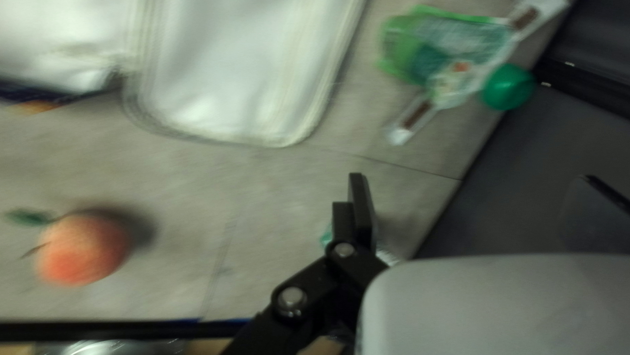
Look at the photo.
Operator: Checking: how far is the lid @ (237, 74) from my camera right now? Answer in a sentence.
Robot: I'd estimate 12.1 in.
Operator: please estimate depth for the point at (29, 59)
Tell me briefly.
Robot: About 9.2 in.
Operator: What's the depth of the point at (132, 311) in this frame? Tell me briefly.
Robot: Roughly 18.1 in.
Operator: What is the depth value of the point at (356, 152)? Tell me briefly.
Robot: Maybe 16.8 in.
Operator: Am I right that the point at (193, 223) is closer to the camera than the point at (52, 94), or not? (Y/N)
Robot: N
